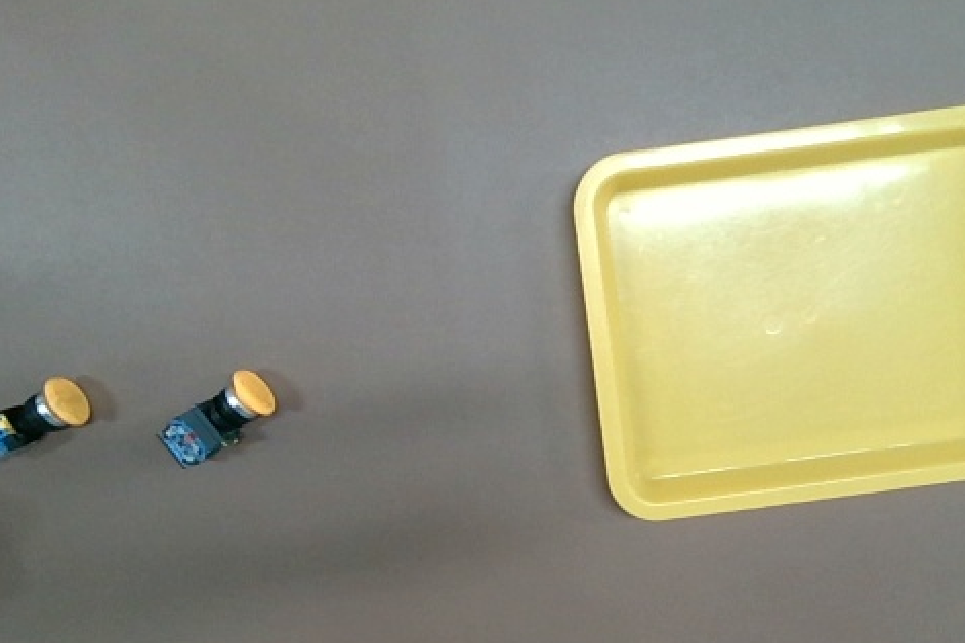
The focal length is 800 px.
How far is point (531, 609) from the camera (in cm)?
63.7
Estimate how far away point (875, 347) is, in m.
0.593
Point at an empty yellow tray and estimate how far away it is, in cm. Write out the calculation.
Position in the image: (820, 304)
Edges: (807, 128), (855, 493)
Apparent size = √((855 − 807)² + (493 − 128)²) = 368 px
Real size ≈ 26.4 cm
Depth = focal length × real size / apparent size = 800 × 26.4 / 368 = 57.4 cm
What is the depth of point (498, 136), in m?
0.558
